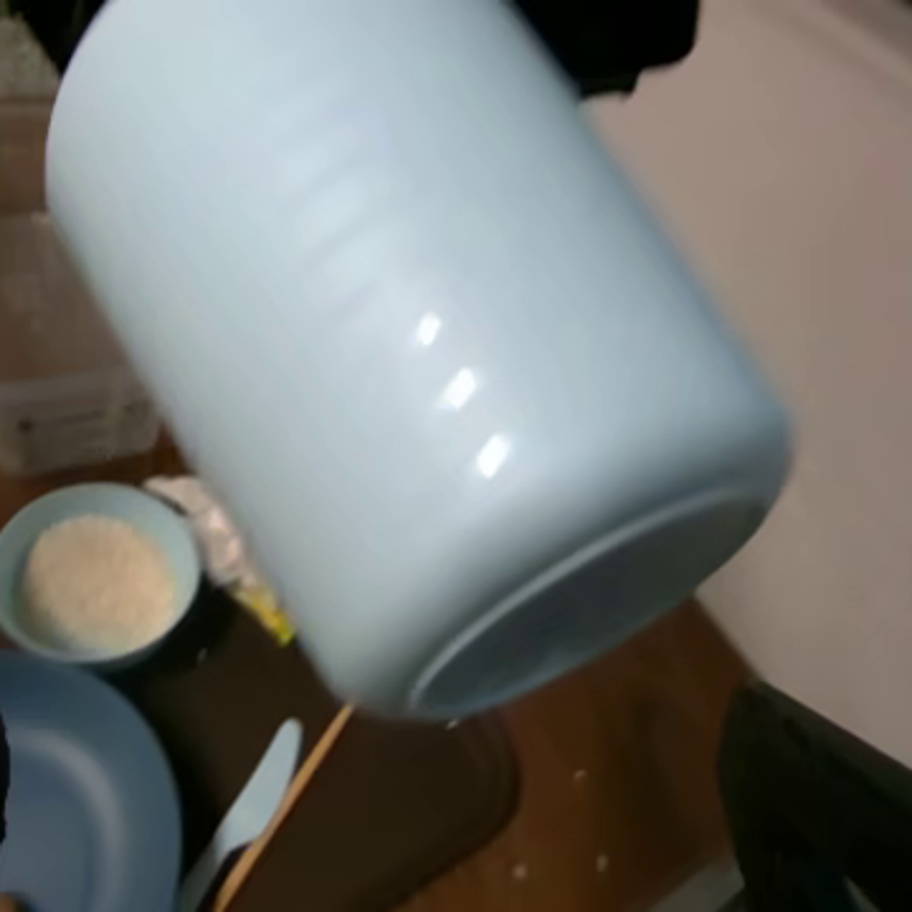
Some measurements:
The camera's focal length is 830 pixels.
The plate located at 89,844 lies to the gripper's left.
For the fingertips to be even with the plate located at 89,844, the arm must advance 234 mm.
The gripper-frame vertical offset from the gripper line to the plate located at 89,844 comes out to 297 mm down.
